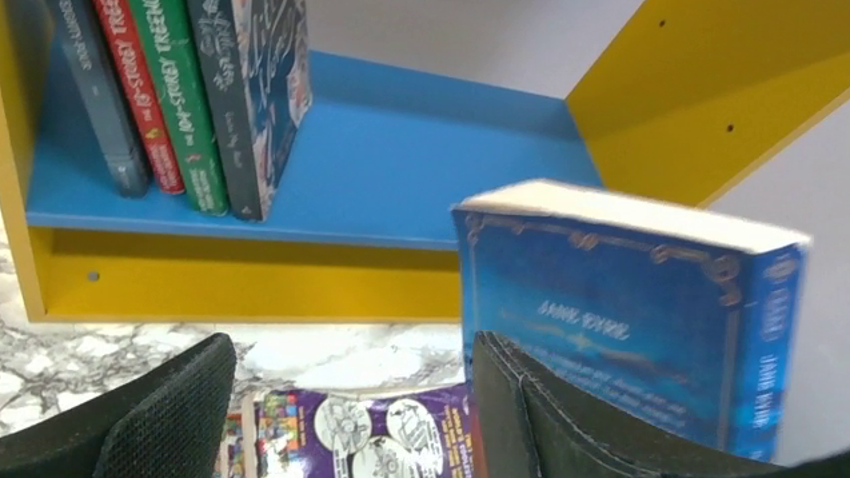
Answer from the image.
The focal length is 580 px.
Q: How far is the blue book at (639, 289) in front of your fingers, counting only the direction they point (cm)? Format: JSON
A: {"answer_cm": 6.0}
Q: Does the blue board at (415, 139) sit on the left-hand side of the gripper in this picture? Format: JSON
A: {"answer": false}
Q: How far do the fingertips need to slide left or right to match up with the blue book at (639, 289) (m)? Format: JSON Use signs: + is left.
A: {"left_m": -0.111}
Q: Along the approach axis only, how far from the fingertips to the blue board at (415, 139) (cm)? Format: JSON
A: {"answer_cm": 33.0}
